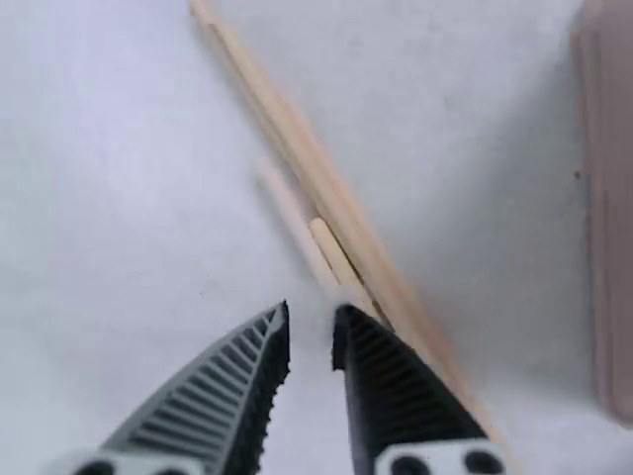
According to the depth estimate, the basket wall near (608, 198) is 0.129 m from the camera.
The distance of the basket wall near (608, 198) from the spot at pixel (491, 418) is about 0.076 m.
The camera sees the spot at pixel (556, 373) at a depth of 0.141 m.
